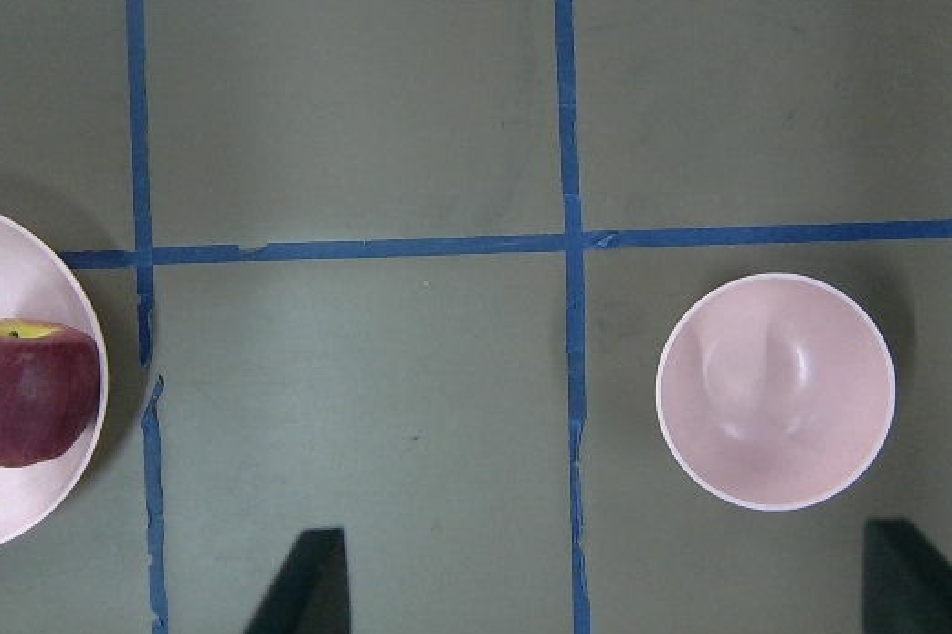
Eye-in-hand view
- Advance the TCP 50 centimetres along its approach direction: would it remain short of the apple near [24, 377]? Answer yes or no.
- No.
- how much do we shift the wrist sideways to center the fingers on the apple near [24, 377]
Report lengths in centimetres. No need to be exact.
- Left: 26 centimetres.
